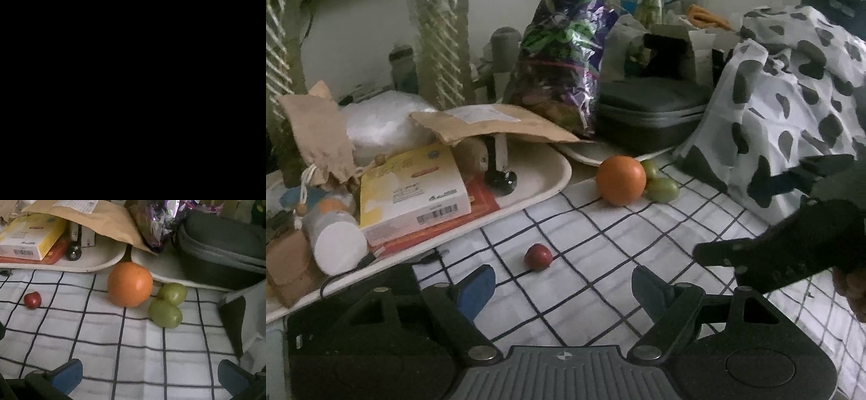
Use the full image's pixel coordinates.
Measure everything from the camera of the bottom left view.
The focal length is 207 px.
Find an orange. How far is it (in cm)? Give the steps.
Position in the image: (130, 284)
Endpoints: (130, 262), (130, 307)
Size in the image = 307 − 262 = 45 px
Real size ≈ 5.0 cm
Depth = focal length × real size / size in the image = 207 × 5.0 / 45 = 23.0 cm
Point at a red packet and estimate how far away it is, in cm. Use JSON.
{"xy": [51, 255], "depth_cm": 28.7}
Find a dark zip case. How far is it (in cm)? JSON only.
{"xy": [231, 245], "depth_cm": 22.7}
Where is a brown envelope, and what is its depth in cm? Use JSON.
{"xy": [98, 215], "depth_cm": 26.1}
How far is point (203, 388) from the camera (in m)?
0.183
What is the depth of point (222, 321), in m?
0.247
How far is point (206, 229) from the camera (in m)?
0.249
